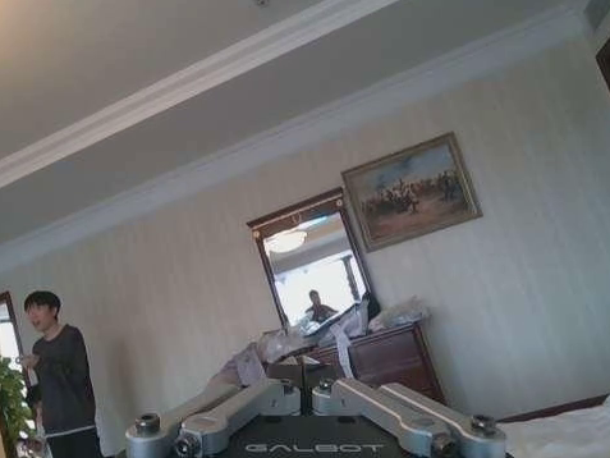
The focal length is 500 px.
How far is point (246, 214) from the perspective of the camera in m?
3.830

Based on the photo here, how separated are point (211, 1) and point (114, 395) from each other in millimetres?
3104

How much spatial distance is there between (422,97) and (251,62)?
134.9cm

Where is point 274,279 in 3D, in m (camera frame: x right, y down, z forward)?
(-0.230, 0.376, 3.677)

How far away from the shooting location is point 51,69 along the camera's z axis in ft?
8.157

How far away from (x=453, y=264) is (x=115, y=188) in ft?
8.520

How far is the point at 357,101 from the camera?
3711 millimetres

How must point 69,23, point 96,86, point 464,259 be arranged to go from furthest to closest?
point 464,259 → point 96,86 → point 69,23

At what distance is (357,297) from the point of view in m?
3.533

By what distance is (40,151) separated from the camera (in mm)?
3139

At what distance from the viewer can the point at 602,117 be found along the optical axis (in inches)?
130.97

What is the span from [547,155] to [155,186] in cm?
288.0

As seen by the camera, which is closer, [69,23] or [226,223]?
[69,23]

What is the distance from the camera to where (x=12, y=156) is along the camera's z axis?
10.346 ft

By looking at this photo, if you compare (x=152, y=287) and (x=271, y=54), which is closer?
(x=271, y=54)

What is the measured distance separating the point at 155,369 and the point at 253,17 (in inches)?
106.61

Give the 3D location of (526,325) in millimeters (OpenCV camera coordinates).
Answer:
(1431, 630, 3298)

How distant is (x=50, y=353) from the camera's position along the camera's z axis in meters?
2.940

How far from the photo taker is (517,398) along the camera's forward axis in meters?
3.259

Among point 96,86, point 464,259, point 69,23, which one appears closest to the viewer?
point 69,23

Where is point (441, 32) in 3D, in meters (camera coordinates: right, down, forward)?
(0.843, -1.215, 3.221)

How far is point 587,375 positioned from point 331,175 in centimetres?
211.2

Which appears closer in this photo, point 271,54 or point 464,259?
point 271,54
